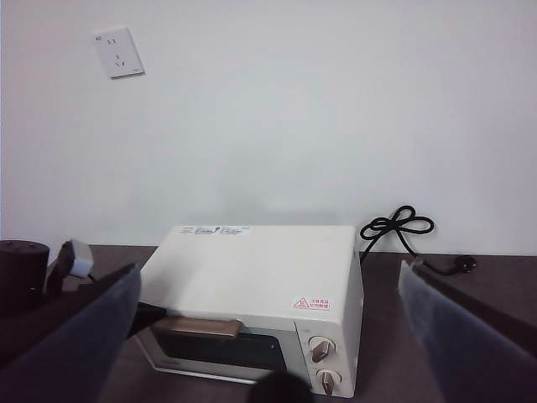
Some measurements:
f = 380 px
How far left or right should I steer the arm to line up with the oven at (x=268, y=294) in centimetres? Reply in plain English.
Just about 0.8 cm left.

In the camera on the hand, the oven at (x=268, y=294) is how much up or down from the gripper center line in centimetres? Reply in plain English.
Looks like 25.1 cm down.

